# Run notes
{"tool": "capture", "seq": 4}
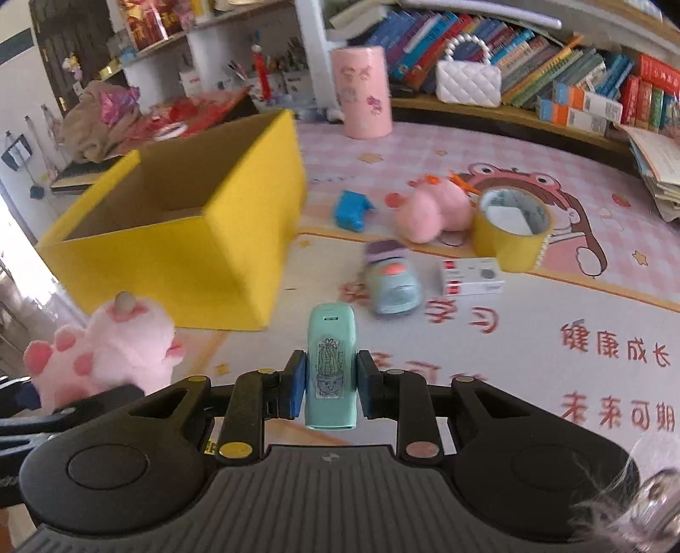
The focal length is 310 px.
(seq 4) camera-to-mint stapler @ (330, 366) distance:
13 centimetres.
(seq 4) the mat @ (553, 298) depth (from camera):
23 centimetres.
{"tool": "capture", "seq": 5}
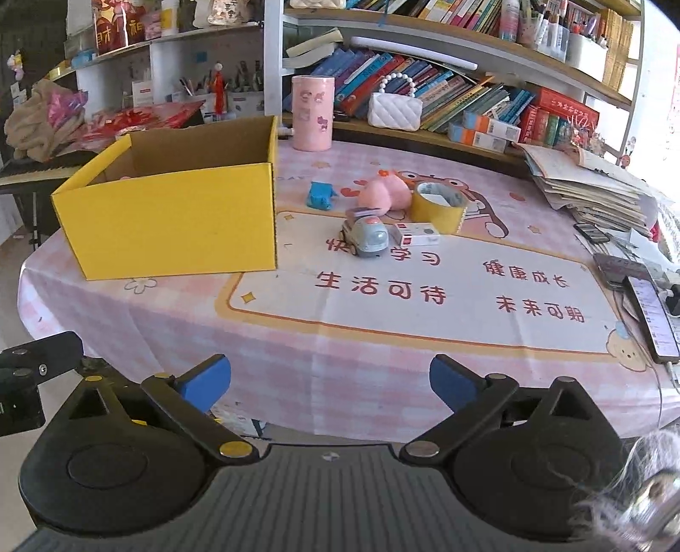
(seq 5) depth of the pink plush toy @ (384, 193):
40 centimetres.
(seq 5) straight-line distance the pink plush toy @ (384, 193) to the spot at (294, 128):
33 centimetres.
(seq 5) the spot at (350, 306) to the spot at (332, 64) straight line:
67 centimetres.
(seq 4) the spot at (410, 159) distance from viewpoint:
43 centimetres.
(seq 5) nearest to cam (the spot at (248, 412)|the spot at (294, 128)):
The spot at (248, 412).
